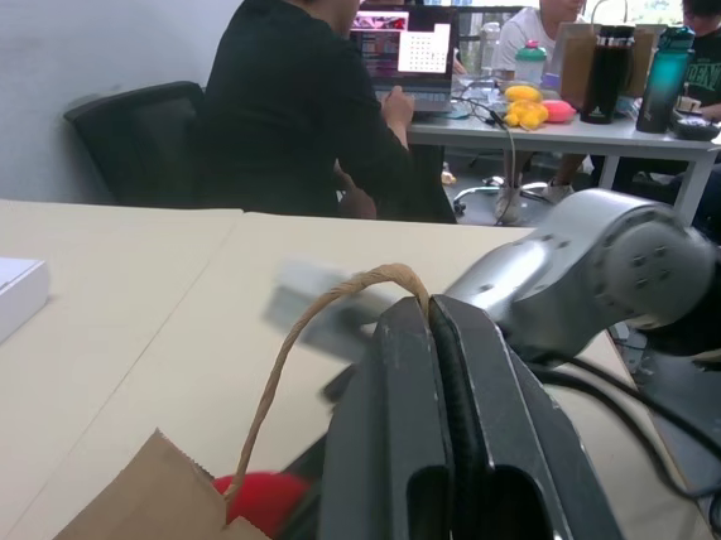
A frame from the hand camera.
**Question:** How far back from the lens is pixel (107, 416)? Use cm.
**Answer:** It's about 37.5 centimeters away.

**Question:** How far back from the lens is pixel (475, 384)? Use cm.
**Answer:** It's about 6.7 centimeters away.

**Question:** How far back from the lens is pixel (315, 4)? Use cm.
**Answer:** It's about 90.5 centimeters away.

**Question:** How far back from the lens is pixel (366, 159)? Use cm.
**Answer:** It's about 92.8 centimeters away.

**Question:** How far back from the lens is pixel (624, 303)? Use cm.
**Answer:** It's about 22.9 centimeters away.

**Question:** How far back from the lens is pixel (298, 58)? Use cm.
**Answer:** It's about 87.1 centimeters away.

